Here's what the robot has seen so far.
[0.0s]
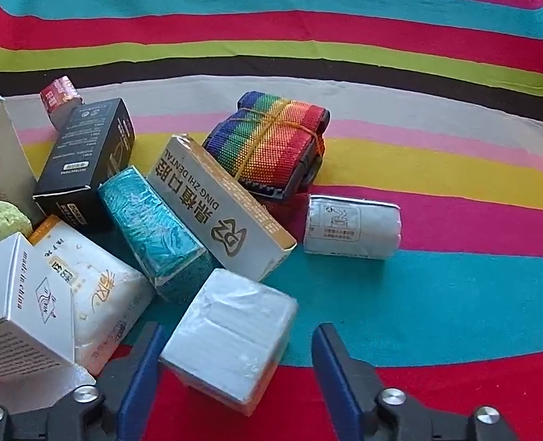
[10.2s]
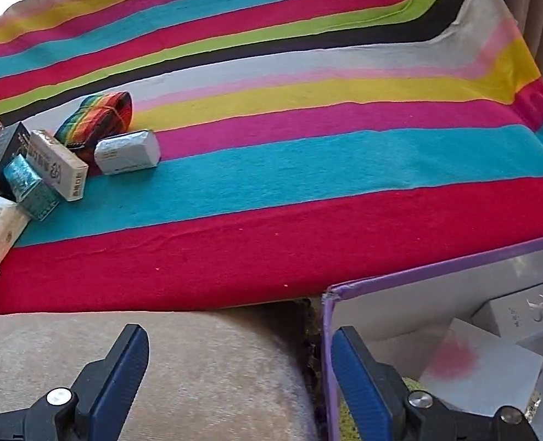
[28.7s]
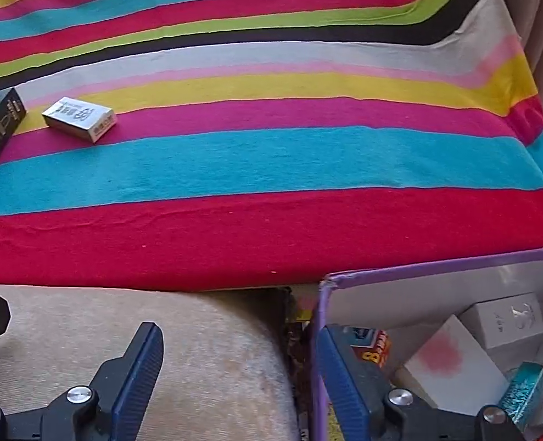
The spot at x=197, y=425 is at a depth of 0.11 meters.
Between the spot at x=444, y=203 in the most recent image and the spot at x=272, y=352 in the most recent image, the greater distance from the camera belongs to the spot at x=444, y=203 in the most recent image.
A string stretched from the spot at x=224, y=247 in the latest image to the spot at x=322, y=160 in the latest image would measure 0.10 meters.
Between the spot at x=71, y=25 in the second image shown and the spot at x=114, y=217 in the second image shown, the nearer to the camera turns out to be the spot at x=114, y=217 in the second image shown.
